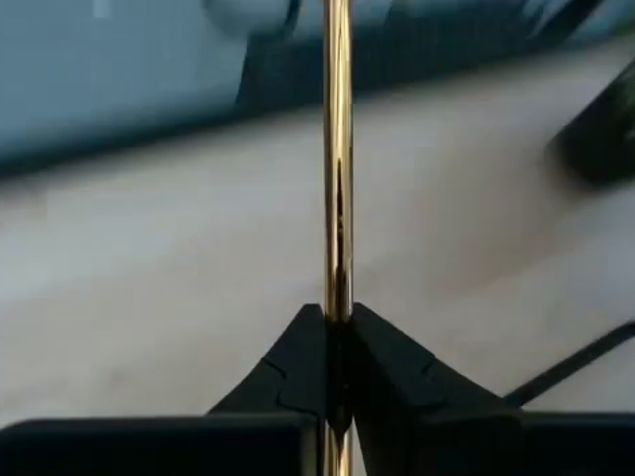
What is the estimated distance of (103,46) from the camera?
0.274m

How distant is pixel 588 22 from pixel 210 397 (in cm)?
45.2

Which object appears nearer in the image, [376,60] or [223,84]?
[223,84]

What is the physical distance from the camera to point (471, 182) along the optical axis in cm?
33.1

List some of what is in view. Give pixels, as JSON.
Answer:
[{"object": "slim gold stem", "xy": [337, 173]}]

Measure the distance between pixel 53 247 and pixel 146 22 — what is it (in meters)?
0.164

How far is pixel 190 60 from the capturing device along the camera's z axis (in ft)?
0.940

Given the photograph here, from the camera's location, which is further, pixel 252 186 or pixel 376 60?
pixel 376 60

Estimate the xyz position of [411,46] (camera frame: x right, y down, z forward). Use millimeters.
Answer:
(74, -151, 349)

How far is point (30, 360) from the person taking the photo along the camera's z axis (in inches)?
8.47

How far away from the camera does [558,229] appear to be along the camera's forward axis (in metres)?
0.340

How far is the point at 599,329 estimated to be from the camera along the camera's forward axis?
322mm

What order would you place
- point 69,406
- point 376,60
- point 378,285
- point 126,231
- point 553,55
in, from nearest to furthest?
point 69,406
point 126,231
point 378,285
point 376,60
point 553,55

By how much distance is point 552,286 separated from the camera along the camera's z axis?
32.2 centimetres

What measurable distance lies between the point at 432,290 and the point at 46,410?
23.6 centimetres

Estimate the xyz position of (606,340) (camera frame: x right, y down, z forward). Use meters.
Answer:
(0.205, 0.073, 0.322)

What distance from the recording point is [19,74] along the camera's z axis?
0.256m

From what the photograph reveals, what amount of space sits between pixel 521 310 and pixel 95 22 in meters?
0.348
